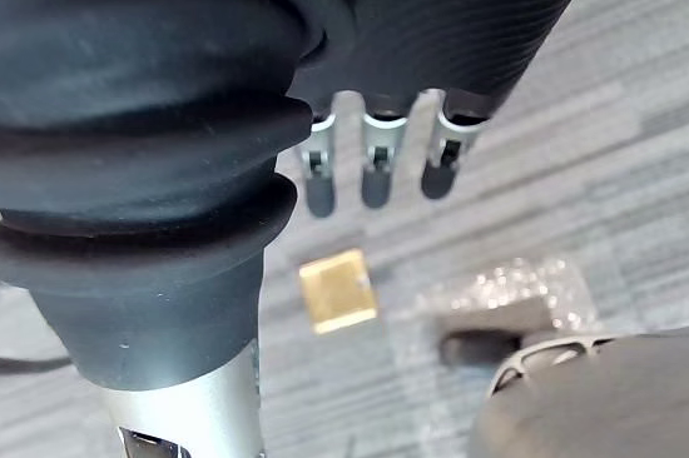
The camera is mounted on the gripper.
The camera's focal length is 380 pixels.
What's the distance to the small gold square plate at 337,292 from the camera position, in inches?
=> Estimated at 24 in.
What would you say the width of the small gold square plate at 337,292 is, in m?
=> Around 0.12 m across.
